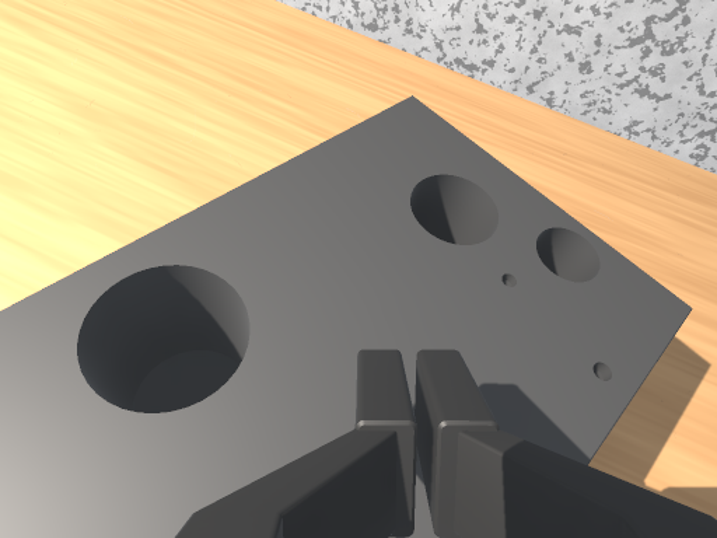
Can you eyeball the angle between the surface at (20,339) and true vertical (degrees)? around 90 degrees
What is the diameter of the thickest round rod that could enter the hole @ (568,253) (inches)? around 1 inch
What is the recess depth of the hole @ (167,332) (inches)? around 2 inches
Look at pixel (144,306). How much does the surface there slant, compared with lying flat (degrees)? around 90 degrees
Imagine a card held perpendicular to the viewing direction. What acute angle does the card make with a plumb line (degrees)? around 55 degrees
